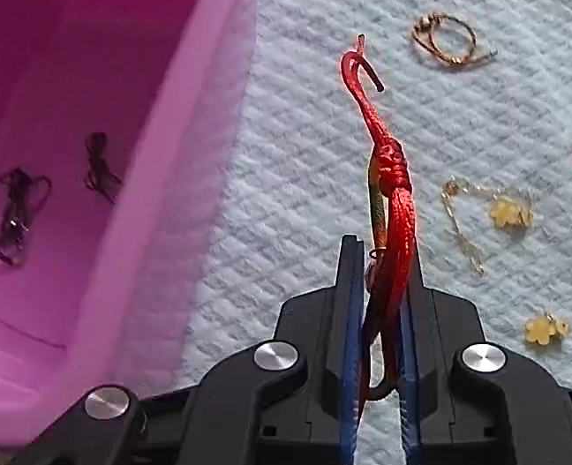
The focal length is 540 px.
(1) Camera-to-surface at (545,176) range? Round it. Spell it out.
Solution: Fifteen inches.
(2) Length of the straight line joining the surface at (450,423) and the surface at (437,278)? Round it. Spell it out.
Solution: Eleven inches.
(3) Q: distance between the surface at (519,223) and the surface at (247,209)? Round it. Spell it out.
Solution: Eight inches.
